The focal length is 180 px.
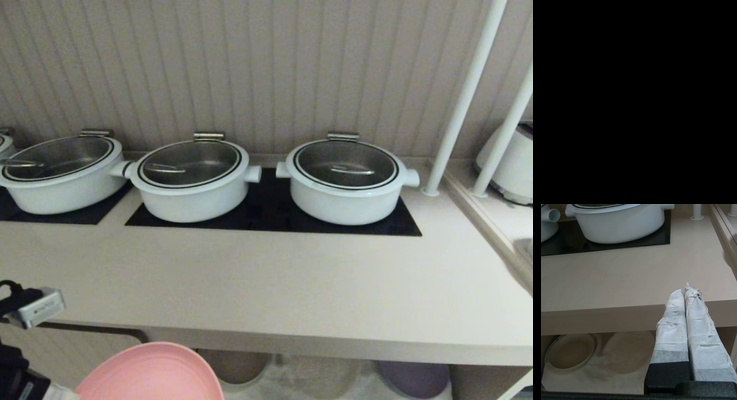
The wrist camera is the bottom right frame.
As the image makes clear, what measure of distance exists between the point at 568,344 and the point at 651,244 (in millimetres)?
613

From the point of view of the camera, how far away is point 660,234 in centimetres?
59.0

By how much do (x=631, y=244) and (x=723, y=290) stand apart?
350 millimetres

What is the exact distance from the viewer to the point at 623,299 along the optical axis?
0.396m

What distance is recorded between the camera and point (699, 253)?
46.5cm

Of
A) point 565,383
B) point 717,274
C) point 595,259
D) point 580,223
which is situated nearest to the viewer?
point 717,274

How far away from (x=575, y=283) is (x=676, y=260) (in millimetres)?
270

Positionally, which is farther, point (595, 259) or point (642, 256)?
point (595, 259)

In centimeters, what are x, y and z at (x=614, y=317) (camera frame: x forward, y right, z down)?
(40.7, -5.3, 3.5)

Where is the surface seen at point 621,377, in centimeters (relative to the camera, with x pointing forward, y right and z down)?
(70.6, -6.7, 29.8)

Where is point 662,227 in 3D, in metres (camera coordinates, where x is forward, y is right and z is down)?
(0.625, 0.084, -0.270)

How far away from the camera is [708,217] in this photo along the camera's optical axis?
24.78 inches

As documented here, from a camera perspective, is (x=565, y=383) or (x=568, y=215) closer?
(x=568, y=215)

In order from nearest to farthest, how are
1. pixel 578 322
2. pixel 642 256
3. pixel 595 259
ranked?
pixel 578 322 → pixel 642 256 → pixel 595 259

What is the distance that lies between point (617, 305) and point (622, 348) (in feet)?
1.501

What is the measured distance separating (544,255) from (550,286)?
0.211 m

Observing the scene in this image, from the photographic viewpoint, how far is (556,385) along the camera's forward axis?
30.49 inches

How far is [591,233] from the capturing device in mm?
607

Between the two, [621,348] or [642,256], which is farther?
[621,348]

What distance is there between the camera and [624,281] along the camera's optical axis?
1.448 feet

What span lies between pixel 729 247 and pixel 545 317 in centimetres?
48.2

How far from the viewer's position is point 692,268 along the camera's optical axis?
0.422 meters

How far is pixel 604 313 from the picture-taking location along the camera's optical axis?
1.319 ft
